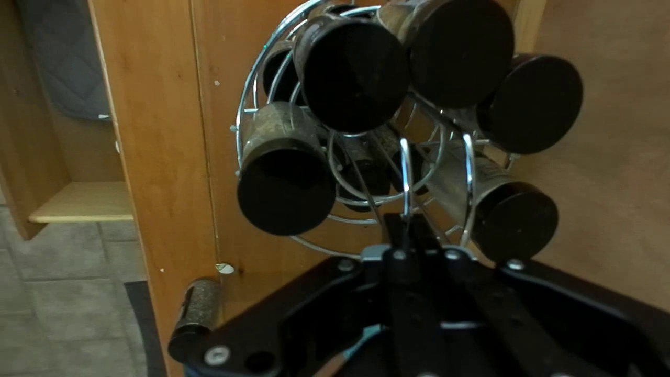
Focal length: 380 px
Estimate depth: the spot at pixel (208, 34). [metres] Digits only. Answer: 0.335
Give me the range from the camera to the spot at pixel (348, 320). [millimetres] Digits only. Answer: 124
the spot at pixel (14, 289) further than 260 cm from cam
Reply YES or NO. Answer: NO
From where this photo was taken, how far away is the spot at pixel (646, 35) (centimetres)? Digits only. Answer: 24.3
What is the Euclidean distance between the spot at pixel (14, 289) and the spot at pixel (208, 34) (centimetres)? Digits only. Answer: 143.8
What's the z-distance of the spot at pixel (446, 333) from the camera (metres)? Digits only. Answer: 0.088
